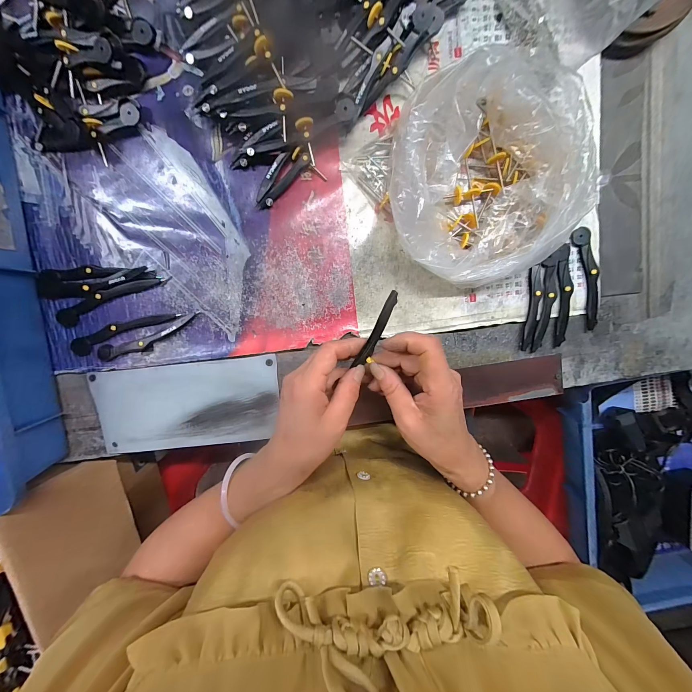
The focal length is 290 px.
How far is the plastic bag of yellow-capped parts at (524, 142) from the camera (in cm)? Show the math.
Opposite edges: (494, 44), (492, 283)
Actual size ≈ 22.8 cm
Size in pixels = √((494 - 492)² + (283 - 44)²) = 239 px
Distance = focal length × actual size / size in pixels = 290 × 22.8 / 239 = 27.7 cm
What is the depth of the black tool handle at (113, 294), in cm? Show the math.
Opposite edges: (58, 323), (156, 277)
Actual size ≈ 11.3 cm
Size in pixels = √((156 - 58)² + (323 - 277)²) = 108 px
Distance = focal length × actual size / size in pixels = 290 × 11.3 / 108 = 30.3 cm
